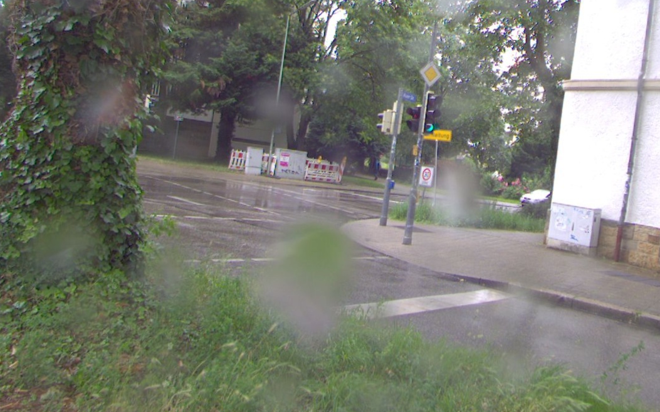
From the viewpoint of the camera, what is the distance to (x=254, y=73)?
33.7 metres

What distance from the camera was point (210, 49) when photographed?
112 feet

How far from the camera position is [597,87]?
1343cm

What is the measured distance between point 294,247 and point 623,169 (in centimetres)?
747

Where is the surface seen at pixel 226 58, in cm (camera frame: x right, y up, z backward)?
(-520, 730, -3222)

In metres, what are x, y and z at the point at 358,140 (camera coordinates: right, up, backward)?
(2.34, 5.03, -49.05)

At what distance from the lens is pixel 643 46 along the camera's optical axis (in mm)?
12628

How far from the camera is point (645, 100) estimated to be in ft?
41.0

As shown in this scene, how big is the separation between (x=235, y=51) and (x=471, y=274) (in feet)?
80.8

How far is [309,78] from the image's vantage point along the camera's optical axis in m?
37.1

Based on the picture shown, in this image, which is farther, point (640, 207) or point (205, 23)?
point (205, 23)

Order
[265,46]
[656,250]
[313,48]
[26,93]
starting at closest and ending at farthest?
[656,250], [313,48], [265,46], [26,93]

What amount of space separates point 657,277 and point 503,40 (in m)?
11.7

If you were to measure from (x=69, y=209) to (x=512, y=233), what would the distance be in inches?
568

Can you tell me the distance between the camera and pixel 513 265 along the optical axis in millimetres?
11259

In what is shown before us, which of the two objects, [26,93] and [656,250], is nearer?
[656,250]

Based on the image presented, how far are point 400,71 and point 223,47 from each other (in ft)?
31.6

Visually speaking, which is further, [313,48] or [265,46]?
[265,46]

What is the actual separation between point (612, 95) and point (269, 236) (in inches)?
319

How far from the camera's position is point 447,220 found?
17.5 m

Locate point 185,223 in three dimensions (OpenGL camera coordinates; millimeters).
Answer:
(-2596, -291, -11846)

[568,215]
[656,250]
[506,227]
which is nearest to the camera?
[656,250]

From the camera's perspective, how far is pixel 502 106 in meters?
20.3
